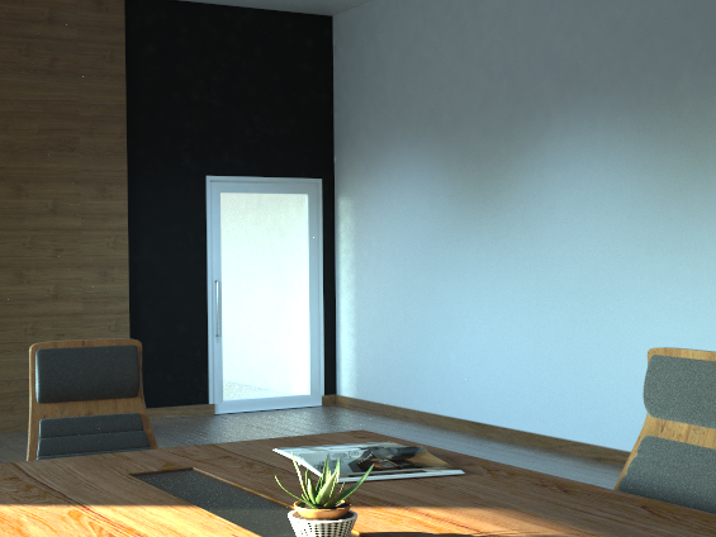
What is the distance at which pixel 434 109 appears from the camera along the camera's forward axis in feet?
30.8

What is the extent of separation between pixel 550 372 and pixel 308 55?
4095mm

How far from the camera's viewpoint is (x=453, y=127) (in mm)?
9180

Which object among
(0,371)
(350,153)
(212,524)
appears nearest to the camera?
(212,524)

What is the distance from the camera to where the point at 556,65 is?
814cm

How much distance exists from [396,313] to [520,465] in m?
2.60

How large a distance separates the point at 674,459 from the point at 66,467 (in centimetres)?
172

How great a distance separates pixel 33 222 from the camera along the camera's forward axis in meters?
9.12

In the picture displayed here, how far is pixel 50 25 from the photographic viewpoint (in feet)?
30.2

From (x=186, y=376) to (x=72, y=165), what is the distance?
84.1 inches

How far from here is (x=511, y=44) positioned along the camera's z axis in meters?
8.56

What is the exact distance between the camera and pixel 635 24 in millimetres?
7512

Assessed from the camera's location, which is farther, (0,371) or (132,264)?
(132,264)

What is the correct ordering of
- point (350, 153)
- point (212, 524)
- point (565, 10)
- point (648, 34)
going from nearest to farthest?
point (212, 524)
point (648, 34)
point (565, 10)
point (350, 153)

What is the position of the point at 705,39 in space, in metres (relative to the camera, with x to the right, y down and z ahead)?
(2.09, -1.38, 7.04)

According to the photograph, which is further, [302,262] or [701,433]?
[302,262]

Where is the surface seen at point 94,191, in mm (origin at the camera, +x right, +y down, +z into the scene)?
(-2237, -652, 9395)

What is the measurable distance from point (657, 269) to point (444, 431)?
2488 millimetres

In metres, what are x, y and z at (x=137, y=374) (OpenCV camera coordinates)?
(-0.77, 0.37, 3.86)

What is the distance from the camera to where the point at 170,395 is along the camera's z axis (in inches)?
389

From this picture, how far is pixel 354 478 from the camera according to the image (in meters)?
2.98

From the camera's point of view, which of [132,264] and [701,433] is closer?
[701,433]

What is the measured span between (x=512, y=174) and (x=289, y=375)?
3.18 meters
